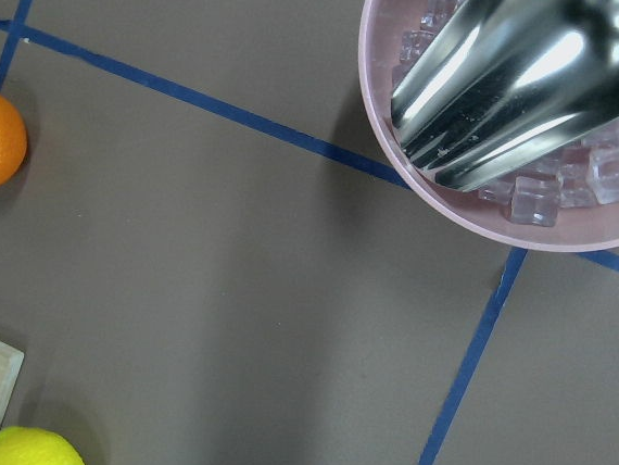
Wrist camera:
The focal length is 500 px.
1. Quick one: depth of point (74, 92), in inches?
14.8 in, roughly.
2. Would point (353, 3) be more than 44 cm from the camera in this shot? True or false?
False.
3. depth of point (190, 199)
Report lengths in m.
It's about 0.367 m away.
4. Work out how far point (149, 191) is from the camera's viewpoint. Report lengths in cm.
37.1 cm from the camera.
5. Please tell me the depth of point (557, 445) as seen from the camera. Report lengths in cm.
34.1 cm or so.
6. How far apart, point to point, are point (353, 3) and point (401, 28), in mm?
The distance is about 67 mm.
